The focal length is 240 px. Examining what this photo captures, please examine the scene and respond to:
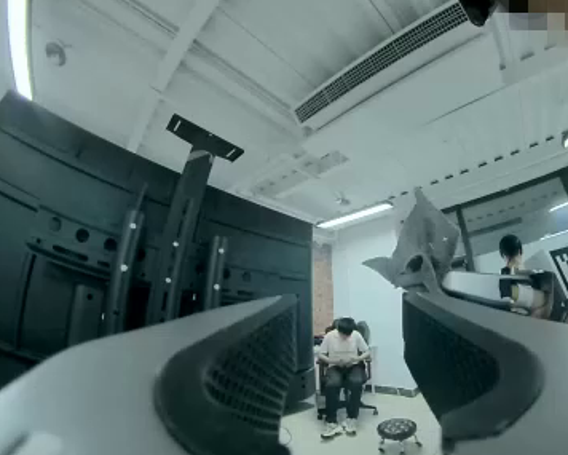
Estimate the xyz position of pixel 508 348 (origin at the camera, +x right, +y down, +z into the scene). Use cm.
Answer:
(6.3, 4.1, 5.1)

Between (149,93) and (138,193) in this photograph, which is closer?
(138,193)

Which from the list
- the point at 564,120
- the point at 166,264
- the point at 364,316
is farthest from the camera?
the point at 364,316

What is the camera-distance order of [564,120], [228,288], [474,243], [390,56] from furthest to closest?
[474,243] > [564,120] > [390,56] > [228,288]

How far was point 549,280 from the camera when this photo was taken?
0.526ft

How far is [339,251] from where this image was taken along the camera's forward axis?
4383 millimetres

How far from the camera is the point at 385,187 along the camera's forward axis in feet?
10.777

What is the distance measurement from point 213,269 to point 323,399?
3361 millimetres

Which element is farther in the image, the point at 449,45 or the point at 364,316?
the point at 364,316

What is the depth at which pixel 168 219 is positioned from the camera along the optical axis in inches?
25.07

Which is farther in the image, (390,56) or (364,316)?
(364,316)

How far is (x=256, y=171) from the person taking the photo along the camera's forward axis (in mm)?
2846

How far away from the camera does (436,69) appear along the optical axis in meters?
1.076

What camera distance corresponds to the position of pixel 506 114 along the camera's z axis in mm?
1588

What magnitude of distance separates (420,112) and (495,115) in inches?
45.60

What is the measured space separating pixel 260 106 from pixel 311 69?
1.993 feet

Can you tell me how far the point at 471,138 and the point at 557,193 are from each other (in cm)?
177.3

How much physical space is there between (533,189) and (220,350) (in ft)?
13.683

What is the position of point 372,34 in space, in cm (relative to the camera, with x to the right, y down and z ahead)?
(52.8, -128.0, 120.3)

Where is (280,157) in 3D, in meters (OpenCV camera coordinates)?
(-0.058, -0.710, 2.428)

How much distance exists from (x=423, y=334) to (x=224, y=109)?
2362 mm

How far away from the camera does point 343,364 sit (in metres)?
2.732

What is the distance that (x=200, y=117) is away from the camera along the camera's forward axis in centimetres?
220.0
